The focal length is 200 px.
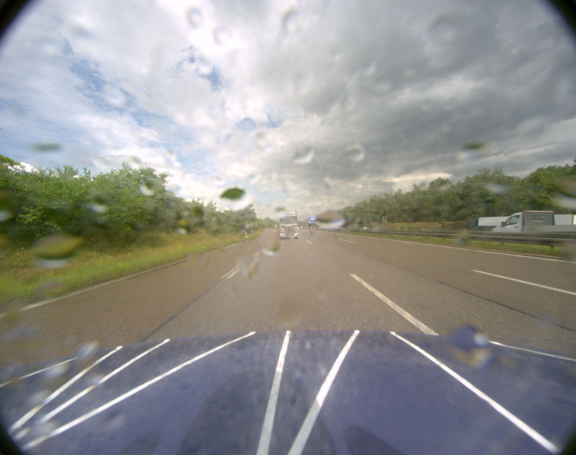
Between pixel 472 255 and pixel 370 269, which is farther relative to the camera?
pixel 472 255

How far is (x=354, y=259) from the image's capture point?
32.2ft

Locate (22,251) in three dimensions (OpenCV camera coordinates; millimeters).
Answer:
(-12645, 1045, 9604)

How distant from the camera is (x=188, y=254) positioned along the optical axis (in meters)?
12.6

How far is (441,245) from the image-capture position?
14101 mm

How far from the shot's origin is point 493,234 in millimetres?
13269

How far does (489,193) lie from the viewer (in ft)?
159

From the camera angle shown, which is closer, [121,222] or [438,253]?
[438,253]

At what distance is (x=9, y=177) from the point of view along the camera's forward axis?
9524mm

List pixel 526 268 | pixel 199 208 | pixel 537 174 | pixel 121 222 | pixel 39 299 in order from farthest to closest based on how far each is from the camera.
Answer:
pixel 537 174
pixel 199 208
pixel 121 222
pixel 526 268
pixel 39 299

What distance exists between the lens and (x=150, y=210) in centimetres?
1962

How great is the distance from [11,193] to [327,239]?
24164 mm

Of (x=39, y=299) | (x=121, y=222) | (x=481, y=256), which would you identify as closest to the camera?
(x=39, y=299)

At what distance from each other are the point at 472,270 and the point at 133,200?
64.2ft

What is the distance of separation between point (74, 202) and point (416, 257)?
58.4 feet

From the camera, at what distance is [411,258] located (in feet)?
31.7

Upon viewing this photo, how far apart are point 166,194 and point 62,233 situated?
39.0 feet

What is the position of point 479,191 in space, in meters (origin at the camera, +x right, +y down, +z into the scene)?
(47.57, -9.50, 50.45)

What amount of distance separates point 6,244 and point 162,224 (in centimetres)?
1237

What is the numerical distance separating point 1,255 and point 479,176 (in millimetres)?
105570

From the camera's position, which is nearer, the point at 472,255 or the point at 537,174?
the point at 472,255

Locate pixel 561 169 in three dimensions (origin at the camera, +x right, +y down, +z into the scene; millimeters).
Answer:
(83512, -18390, 62029)

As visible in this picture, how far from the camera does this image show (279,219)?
26.8m
